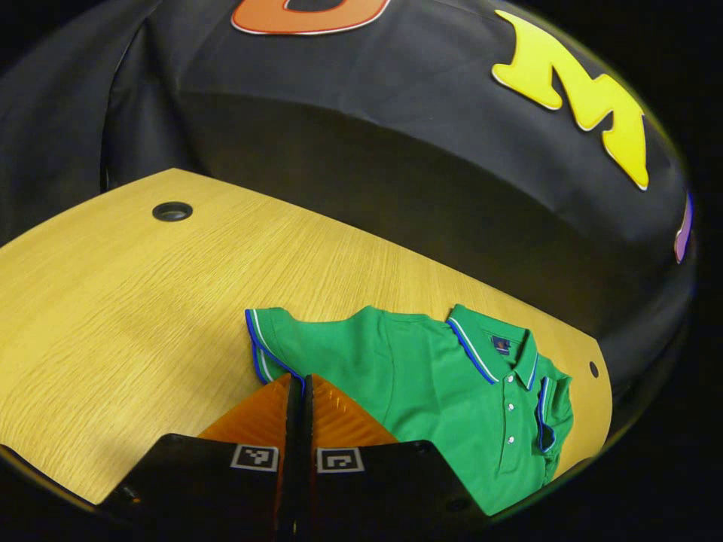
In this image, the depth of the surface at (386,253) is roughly 323 mm.
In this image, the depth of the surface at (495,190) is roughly 271 mm.
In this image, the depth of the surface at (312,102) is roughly 228 mm.
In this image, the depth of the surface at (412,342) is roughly 218 mm.
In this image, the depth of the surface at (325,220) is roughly 332 mm.
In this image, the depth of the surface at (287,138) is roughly 261 mm.
